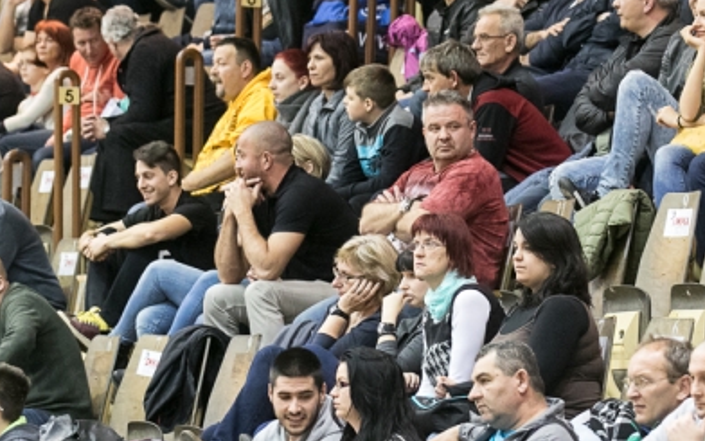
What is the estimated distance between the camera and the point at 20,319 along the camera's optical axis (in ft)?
50.1

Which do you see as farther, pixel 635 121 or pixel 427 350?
pixel 635 121

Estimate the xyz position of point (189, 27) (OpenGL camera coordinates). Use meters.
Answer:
(-0.79, 0.94, -22.07)

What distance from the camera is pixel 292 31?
19966 millimetres

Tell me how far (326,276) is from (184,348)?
65 cm

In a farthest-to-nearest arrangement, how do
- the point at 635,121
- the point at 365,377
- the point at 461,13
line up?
the point at 461,13
the point at 635,121
the point at 365,377

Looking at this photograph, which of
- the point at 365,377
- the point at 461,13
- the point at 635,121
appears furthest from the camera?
the point at 461,13

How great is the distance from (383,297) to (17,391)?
4.51 ft

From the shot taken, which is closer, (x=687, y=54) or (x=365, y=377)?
(x=365, y=377)

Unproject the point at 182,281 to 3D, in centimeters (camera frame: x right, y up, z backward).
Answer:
(-61, -22, -1628)

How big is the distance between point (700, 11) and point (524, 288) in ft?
7.87

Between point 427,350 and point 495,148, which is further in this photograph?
point 495,148

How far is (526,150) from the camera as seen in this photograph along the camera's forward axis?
51.5ft

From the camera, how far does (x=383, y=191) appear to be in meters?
15.7

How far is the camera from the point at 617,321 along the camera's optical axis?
13.2 metres

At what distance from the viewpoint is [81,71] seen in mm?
20412

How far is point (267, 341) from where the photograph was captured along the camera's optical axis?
14855 millimetres

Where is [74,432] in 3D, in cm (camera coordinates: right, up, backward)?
(-91, -70, -1496)

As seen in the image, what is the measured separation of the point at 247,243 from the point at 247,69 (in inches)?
131

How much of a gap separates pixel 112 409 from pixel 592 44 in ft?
7.91

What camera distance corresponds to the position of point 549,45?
674 inches

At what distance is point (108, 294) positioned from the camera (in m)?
17.1

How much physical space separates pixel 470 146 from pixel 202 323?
52.4 inches
